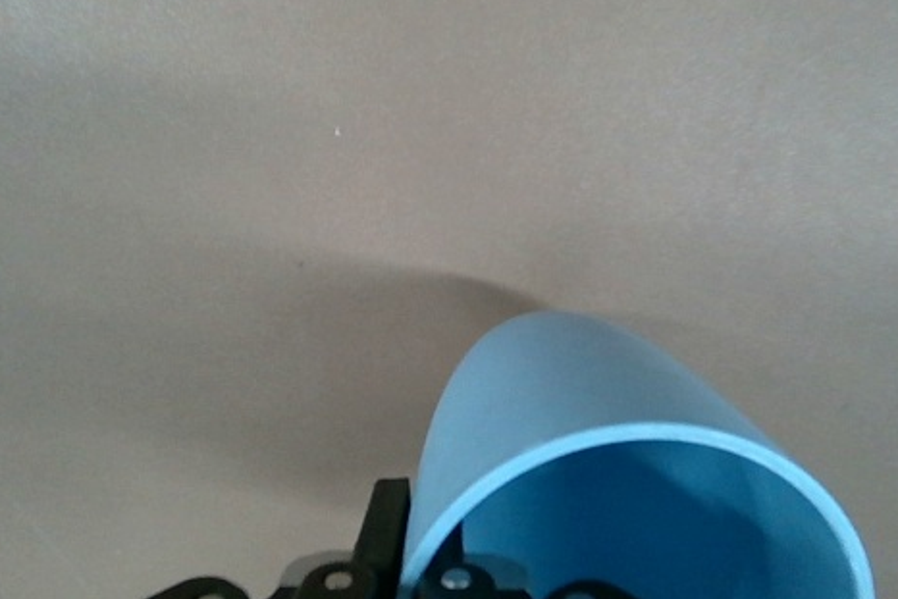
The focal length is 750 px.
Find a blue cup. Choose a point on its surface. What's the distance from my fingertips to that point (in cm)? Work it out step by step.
Where the fingertips would meet: at (415, 554), depth ≈ 16.4 cm
Blue cup: at (712, 519), depth ≈ 17.8 cm
Forward = object depth - fingertip depth = 17.8 - 16.4 = 1.4 cm
Right of the fingertips ≈ 7.0 cm
Down from the fingertips ≈ -0.3 cm
Distance = √(forward² + right² + down²) = √(1.4² + 7.0² + (-0.3)²) = 7.1 cm
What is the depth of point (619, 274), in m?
0.231
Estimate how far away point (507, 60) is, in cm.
21.8
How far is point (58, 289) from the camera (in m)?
0.227
